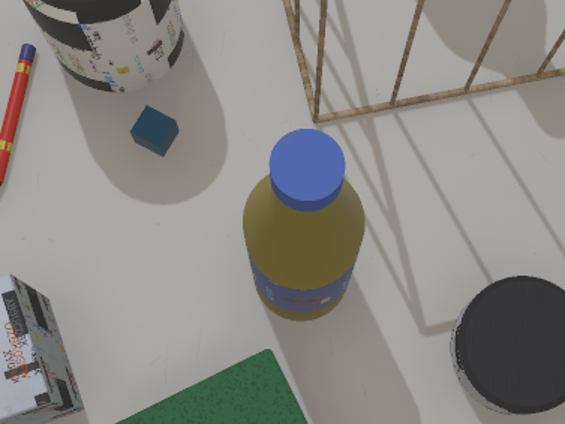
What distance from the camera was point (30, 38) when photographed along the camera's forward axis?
639mm

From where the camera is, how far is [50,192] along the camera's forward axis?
0.61 m

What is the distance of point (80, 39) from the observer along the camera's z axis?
549 mm

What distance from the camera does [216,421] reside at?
53.8 cm

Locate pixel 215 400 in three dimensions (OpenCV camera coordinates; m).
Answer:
(-0.038, 0.108, 0.541)

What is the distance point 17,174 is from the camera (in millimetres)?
615

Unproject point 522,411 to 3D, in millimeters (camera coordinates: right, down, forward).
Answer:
(143, 120, 542)

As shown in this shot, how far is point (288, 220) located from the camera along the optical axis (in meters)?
0.41

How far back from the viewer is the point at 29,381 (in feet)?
1.64

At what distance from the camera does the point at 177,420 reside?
53.9 centimetres
